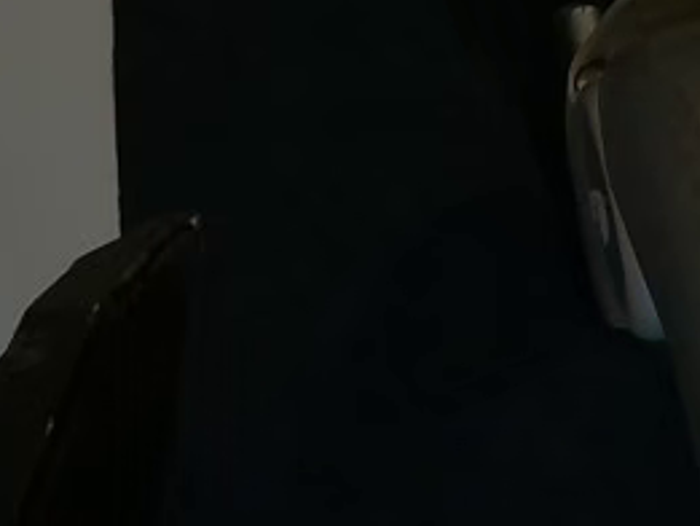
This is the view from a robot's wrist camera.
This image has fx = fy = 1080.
Input: depth of the point at [481, 130]
No need to be exact.
Output: 59cm
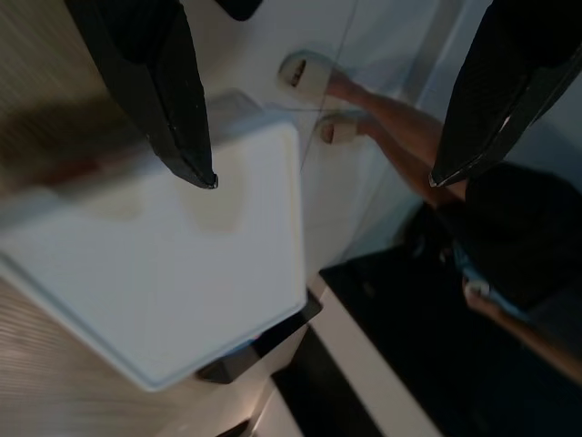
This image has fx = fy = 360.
Input: depth of the point at [103, 43]
No need to be exact.
Output: 6cm
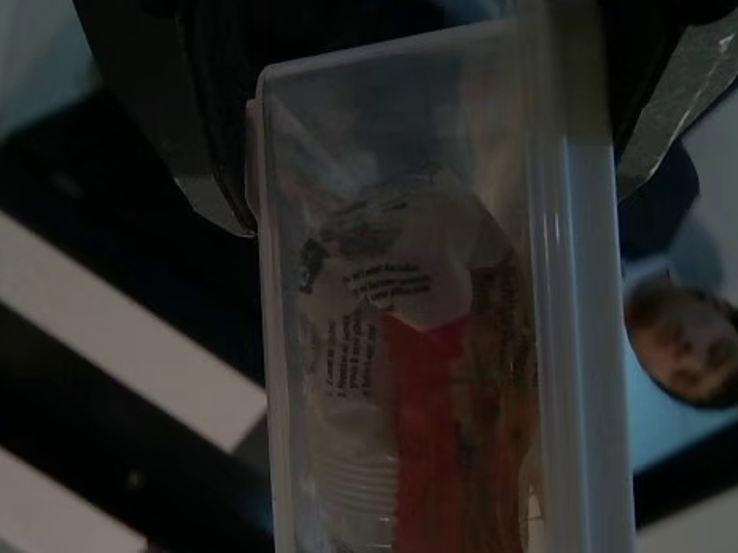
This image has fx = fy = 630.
Input: depth of the container @ [436, 366]
No need to be exact.
Output: 10cm
